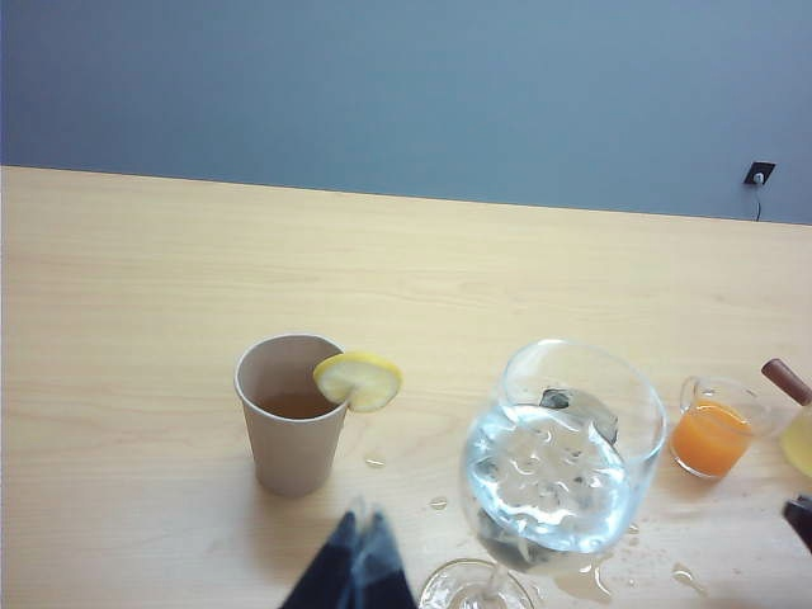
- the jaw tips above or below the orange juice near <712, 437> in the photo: below
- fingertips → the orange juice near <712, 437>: 42.1cm
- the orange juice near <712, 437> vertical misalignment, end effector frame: down: 22.1cm
